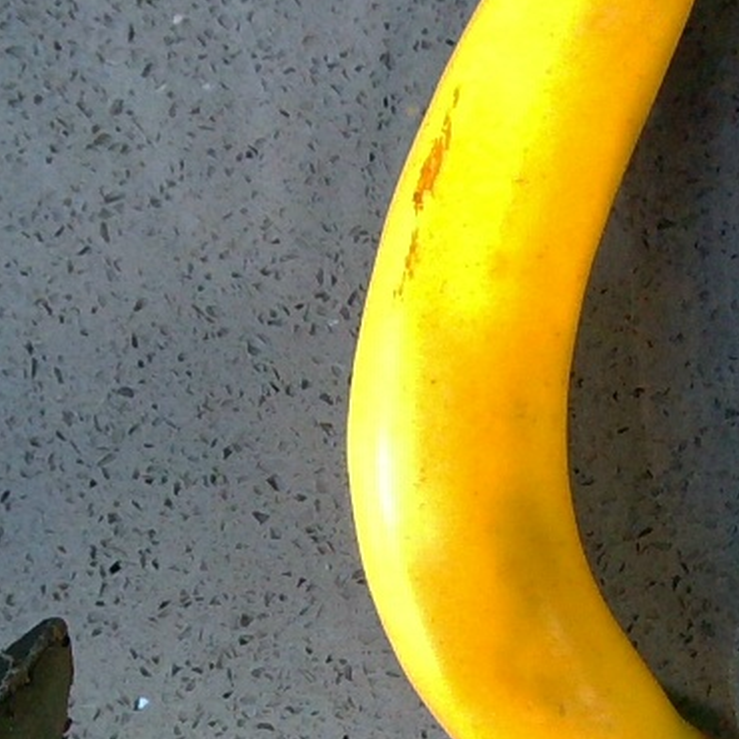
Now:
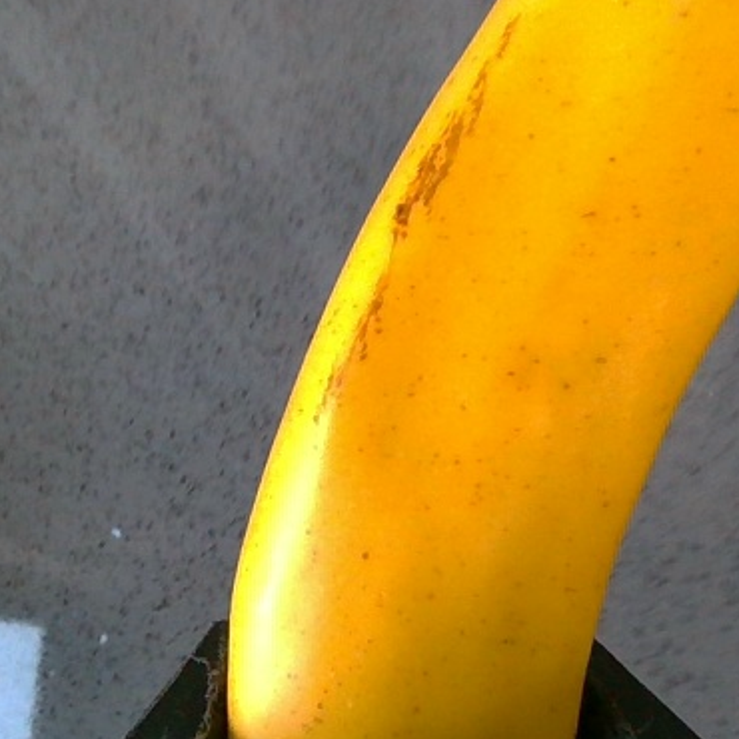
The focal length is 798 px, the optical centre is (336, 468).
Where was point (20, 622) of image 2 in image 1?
out of view
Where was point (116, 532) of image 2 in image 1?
out of view
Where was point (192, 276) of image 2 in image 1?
out of view
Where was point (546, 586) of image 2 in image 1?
moved
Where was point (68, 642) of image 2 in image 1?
out of view
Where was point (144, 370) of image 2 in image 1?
out of view
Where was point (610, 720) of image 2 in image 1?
on the gripper
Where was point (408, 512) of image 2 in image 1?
moved
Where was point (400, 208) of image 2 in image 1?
moved
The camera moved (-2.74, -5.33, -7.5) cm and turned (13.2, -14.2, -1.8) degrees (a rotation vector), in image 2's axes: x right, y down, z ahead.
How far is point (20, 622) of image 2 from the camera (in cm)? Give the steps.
In image 1: out of view, so can't triangulate
Estimated depth: about 28.3 cm
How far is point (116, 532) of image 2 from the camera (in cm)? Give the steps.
In image 1: out of view, so can't triangulate
Estimated depth: about 28.4 cm
